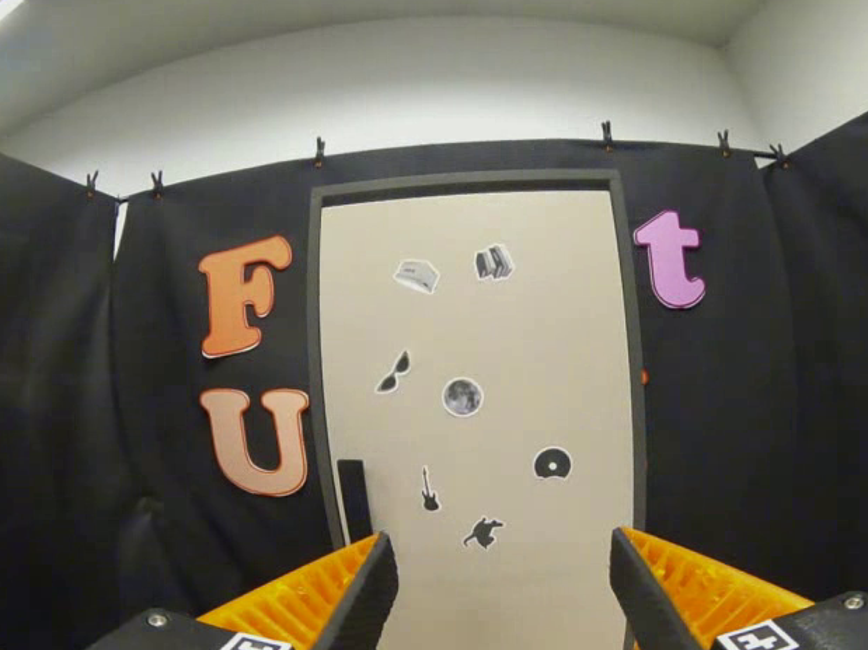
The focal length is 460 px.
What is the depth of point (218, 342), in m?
0.97
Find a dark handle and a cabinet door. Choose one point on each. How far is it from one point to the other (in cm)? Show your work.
Dark handle: pixel (354, 498), depth ≈ 46.5 cm
Cabinet door: pixel (478, 596), depth ≈ 48.3 cm
Offset across the image ≈ 20.8 cm
Depth offset = 48.3 − 46.5 = 1.8 cm
Total distance = √(offset across the image² + depth offset²) = √(20.8² + 1.8²) = 20.9 cm
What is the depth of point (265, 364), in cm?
97.6
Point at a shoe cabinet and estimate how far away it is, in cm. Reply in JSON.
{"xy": [478, 427], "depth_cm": 49.3}
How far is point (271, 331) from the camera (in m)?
0.99
